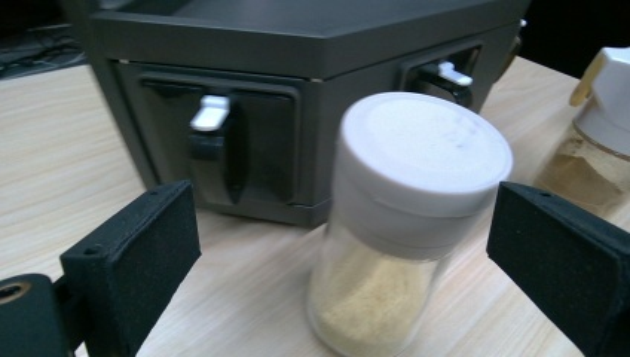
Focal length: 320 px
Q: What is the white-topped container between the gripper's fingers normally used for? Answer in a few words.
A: Storing seasoning or dry food
Q: What's the as-the-crow-flies distance from the dark box at x=297, y=89 to point x=18, y=150? I need it in millimetres.
A: roughly 256 mm
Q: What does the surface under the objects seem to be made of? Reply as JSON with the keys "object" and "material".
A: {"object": "table surface", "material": "wood or wood-effect laminate"}
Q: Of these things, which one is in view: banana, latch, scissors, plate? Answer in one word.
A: Latch
Q: Report the depth value at the dark box at x=297, y=89. I need it in millimetres.
A: roughly 148 mm
